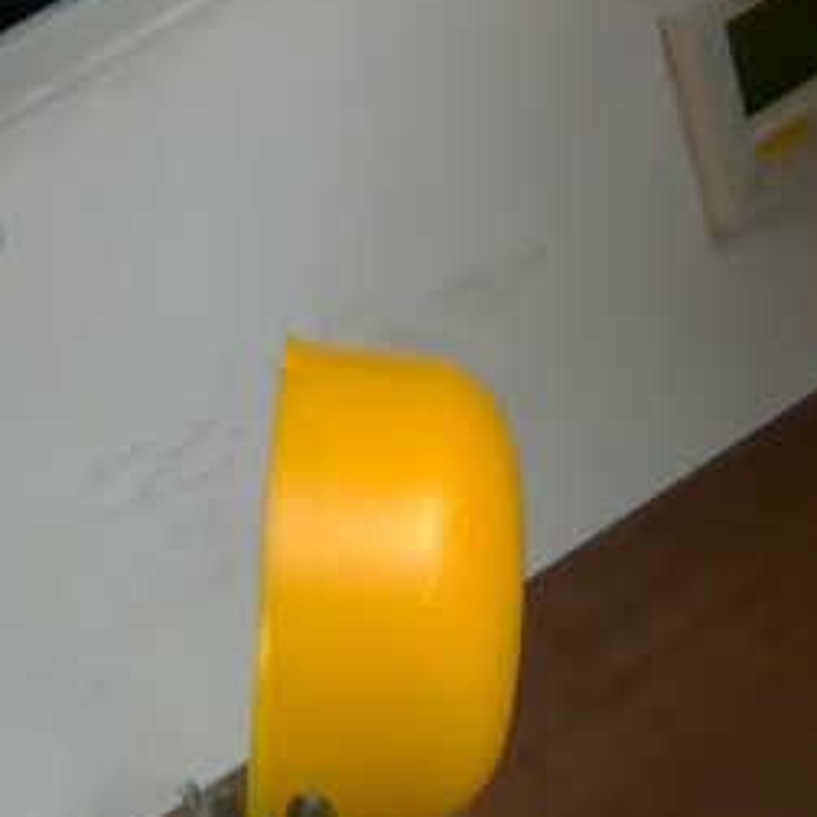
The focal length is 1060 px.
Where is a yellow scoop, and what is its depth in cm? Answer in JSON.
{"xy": [392, 594], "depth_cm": 10.8}
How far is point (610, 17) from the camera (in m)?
0.518
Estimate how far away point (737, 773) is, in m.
0.477
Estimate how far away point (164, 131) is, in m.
0.470
